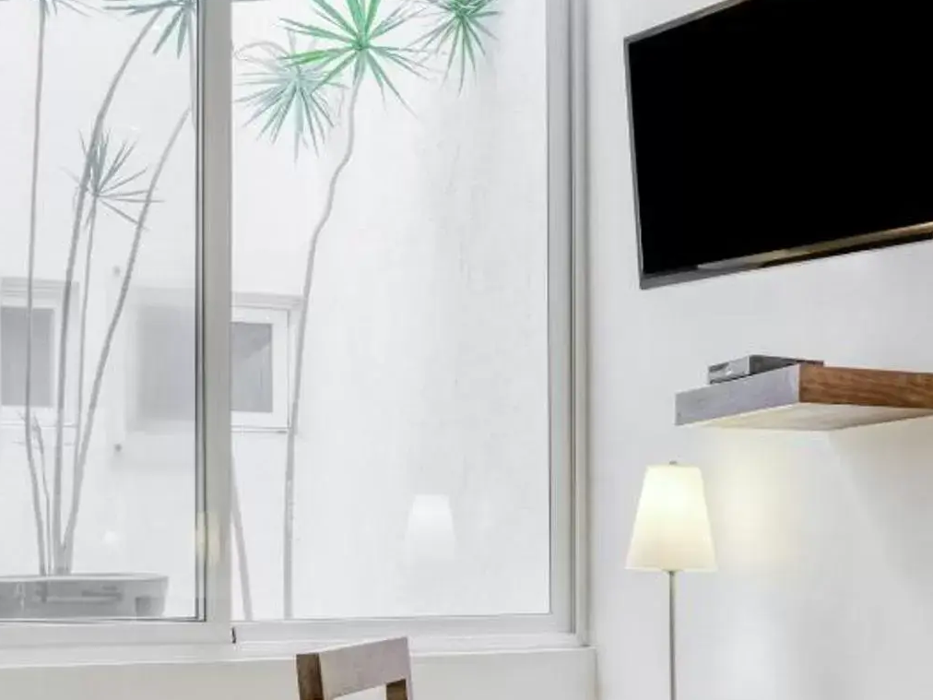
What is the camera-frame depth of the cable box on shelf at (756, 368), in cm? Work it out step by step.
Edge pixels: (707, 382), (819, 362)
Actual span parallel to the image plane ≈ 17.5 cm
Apparent span = √((819 − 707)² + (382 − 362)²) = 114 px
Focal length ≈ 1420 px
Distance = focal length × actual span / apparent span = 1420 × 17.5 / 114 = 218.0 cm
